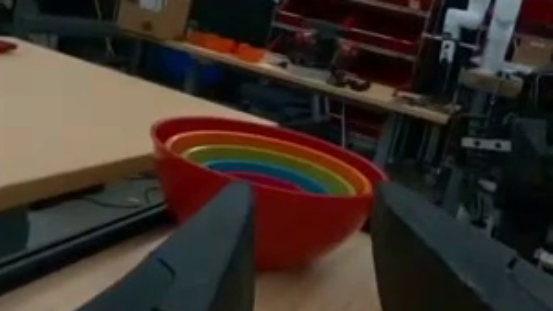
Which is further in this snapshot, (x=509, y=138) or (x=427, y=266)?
(x=509, y=138)

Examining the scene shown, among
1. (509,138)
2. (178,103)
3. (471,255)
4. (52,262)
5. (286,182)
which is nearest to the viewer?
(471,255)

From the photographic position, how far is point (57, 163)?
674 millimetres

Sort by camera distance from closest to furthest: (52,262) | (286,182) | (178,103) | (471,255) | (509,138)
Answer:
(471,255)
(52,262)
(509,138)
(286,182)
(178,103)

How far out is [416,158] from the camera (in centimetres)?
383.7

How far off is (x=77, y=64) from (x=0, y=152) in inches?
27.03

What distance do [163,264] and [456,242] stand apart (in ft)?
0.129

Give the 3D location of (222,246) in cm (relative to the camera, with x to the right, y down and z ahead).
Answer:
(-0.7, 1.2, 7.9)

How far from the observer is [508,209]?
2.389ft

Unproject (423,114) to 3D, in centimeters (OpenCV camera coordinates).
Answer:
(72.2, -20.6, 291.3)

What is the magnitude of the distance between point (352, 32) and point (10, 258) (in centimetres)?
388.4

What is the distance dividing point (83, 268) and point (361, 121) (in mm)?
3322

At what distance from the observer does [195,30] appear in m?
3.632

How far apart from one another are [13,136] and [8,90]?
25.2 centimetres

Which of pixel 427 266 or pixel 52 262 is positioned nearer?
pixel 427 266

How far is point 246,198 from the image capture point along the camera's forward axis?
0.097 meters

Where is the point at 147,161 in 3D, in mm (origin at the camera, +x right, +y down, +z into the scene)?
(-173, 8, 793)

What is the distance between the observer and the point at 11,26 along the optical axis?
3.644 meters

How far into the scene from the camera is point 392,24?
4.411 meters

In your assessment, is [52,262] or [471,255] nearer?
[471,255]

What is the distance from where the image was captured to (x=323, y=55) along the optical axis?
350.8 centimetres

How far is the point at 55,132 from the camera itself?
78.7cm

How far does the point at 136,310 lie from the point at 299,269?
59.2cm
